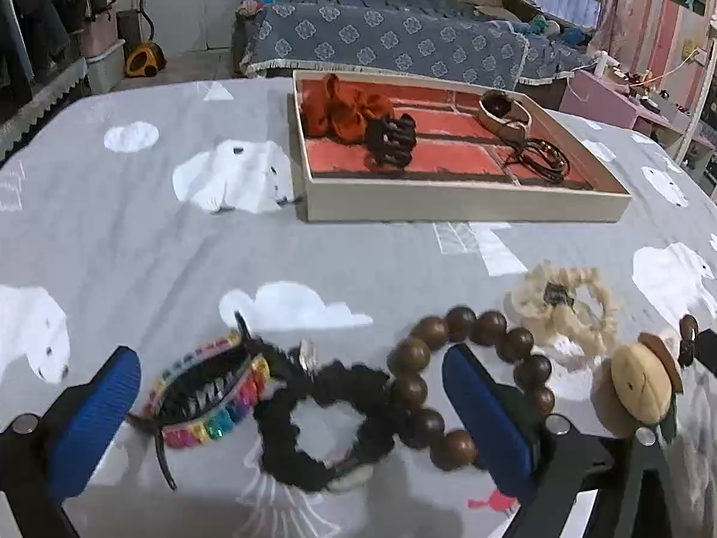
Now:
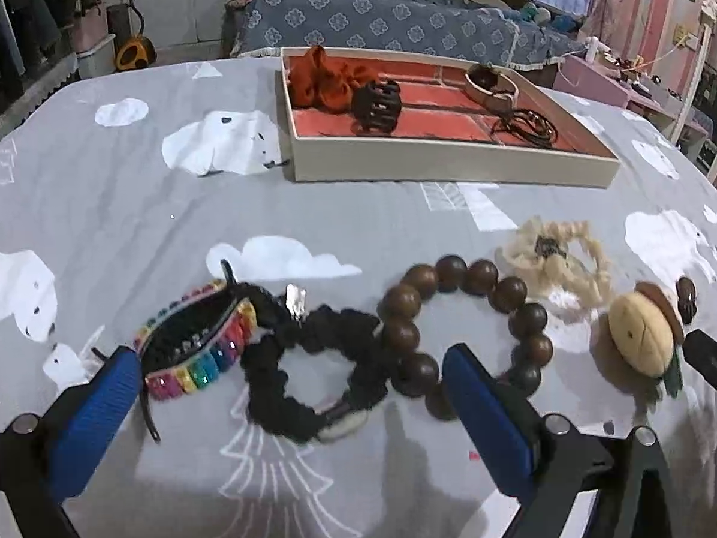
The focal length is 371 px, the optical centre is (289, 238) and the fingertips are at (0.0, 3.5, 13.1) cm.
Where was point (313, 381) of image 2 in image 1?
[324, 434]
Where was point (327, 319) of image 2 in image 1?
[338, 375]
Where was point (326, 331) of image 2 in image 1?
[337, 385]
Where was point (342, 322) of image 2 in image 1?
[353, 379]
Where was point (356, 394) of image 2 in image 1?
[365, 447]
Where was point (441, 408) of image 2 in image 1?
[445, 460]
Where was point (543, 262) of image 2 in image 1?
[551, 310]
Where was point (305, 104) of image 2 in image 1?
[318, 133]
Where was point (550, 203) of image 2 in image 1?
[560, 241]
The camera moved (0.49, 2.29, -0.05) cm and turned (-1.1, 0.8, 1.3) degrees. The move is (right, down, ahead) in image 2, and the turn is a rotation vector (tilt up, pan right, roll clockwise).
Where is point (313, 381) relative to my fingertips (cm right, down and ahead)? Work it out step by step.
Match in image 1: (324, 434)
Lens distortion: too large to triangulate
Estimated depth ≈ 15.6 cm
Right of the camera ≈ 1.1 cm
Down from the camera ≈ 6.4 cm
Offset = (right, down, depth) − fingertips = (1.1, 6.4, 15.6) − (0.0, 3.5, 13.1) = (1.1, 2.9, 2.5) cm
Between the fingers? no
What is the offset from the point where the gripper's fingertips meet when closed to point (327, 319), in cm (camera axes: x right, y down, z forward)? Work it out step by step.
Match in image 1: (338, 375)
Lens distortion: too large to triangulate
Estimated depth ≈ 16.4 cm
Right of the camera = (x − centre x) × depth / focal length = (327 − 289) × 16.4 / 371 = 1.7 cm
Down from the camera = (y − centre y) × depth / focal length = (319 − 238) × 16.4 / 371 = 3.6 cm
Offset = (right, down, depth) − fingertips = (1.7, 3.6, 16.4) − (0.0, 3.5, 13.1) = (1.7, 0.1, 3.3) cm
Between the fingers? no
